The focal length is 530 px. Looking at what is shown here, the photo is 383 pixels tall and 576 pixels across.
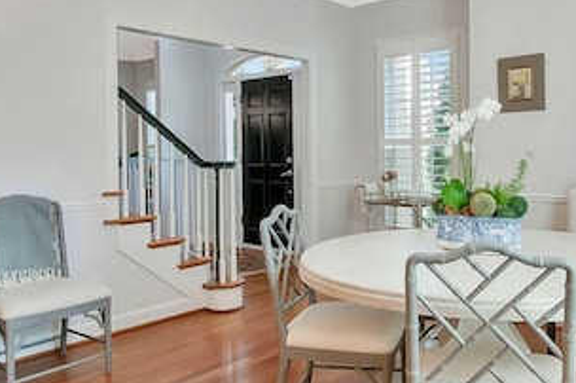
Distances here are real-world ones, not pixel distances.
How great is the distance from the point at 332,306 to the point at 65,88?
2.14 metres

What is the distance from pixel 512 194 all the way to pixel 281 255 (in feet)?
3.34

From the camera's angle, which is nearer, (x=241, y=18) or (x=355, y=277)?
(x=355, y=277)

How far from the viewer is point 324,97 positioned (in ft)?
16.5

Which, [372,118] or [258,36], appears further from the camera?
[372,118]

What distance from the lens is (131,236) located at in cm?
370

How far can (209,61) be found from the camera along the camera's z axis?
6.83m

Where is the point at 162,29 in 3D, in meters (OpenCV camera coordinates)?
(-0.85, -1.13, 3.75)

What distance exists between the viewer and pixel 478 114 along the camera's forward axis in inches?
80.4

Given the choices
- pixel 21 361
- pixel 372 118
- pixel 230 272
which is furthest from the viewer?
pixel 372 118

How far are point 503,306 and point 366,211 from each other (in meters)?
3.74

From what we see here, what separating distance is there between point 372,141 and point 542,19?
7.03 ft

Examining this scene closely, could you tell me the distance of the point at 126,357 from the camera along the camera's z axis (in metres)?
3.26

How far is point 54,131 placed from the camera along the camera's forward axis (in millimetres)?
3332

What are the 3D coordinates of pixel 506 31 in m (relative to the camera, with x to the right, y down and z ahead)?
(1.55, -1.13, 3.52)

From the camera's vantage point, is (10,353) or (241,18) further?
(241,18)

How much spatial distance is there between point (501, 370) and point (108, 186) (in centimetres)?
273

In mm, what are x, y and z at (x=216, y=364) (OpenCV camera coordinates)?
(-363, 934, 3066)

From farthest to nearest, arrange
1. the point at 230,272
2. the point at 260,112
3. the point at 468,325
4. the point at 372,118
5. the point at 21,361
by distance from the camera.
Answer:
the point at 260,112 → the point at 372,118 → the point at 230,272 → the point at 21,361 → the point at 468,325

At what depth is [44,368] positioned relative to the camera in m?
3.14

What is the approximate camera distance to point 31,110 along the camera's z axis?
324 cm

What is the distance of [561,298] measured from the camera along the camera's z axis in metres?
1.41

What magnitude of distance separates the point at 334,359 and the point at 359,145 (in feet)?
11.4
